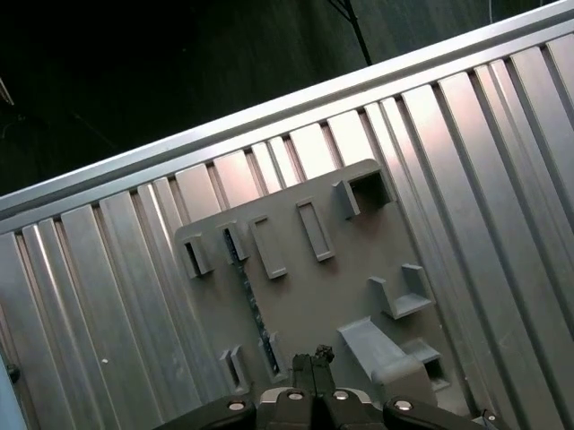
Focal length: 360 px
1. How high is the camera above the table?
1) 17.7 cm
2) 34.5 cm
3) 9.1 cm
2) 34.5 cm
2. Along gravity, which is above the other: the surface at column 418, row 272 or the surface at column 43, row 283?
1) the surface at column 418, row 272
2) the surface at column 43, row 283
1) the surface at column 418, row 272
